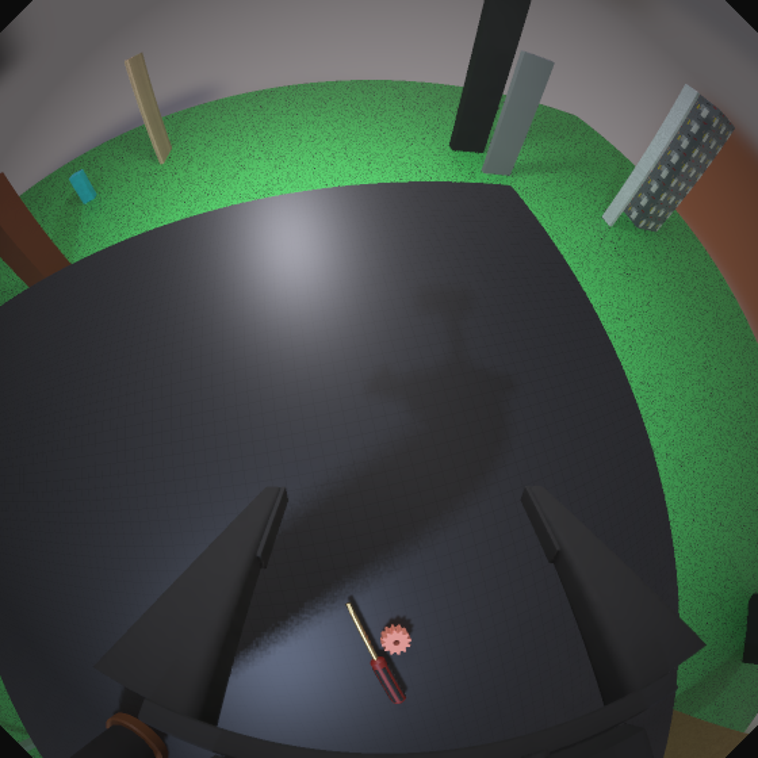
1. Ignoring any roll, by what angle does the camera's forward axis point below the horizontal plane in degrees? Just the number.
67
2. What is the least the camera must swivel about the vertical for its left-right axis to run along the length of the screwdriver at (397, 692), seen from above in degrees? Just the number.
68
